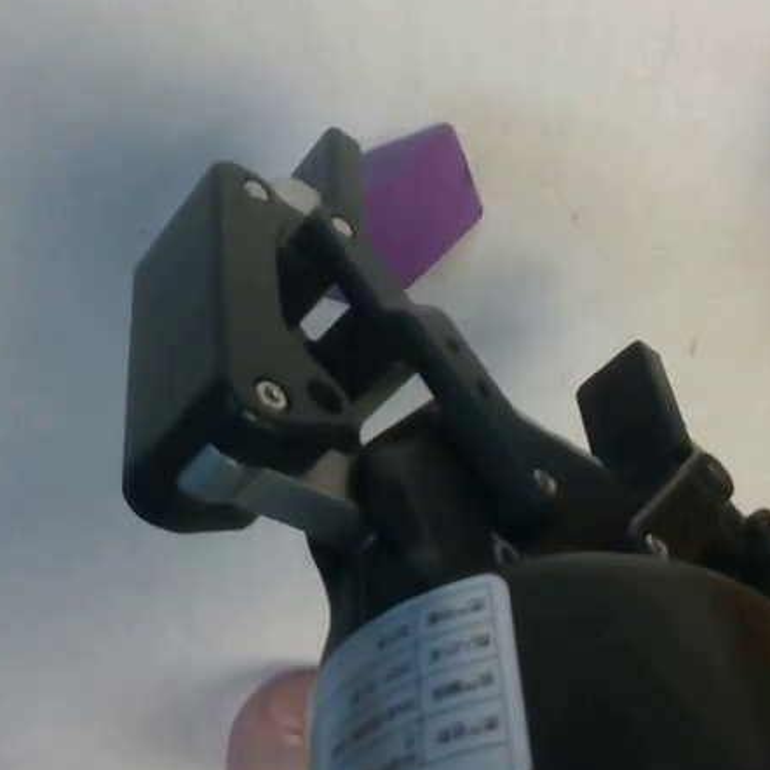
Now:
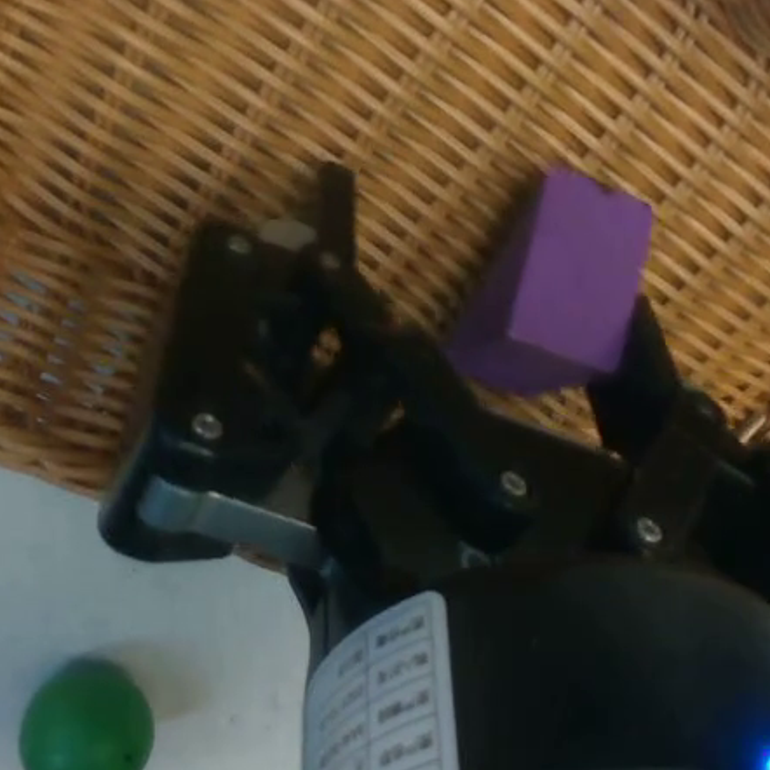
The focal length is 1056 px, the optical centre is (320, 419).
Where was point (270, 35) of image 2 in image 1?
out of view
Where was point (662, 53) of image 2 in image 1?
out of view
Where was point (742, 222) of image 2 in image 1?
out of view
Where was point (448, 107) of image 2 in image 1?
out of view
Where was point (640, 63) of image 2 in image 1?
out of view
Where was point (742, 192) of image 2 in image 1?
out of view
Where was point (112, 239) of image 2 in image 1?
out of view
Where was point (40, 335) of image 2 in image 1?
out of view
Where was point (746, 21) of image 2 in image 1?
out of view
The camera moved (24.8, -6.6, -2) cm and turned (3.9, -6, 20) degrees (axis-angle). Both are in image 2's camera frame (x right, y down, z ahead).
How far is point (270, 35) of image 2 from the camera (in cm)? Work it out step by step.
Same point in image 1: out of view, so can't triangulate
Depth by eye ≈ 24.4 cm
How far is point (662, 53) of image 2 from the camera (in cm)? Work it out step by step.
Same point in image 1: out of view, so can't triangulate
Depth by eye ≈ 26.1 cm
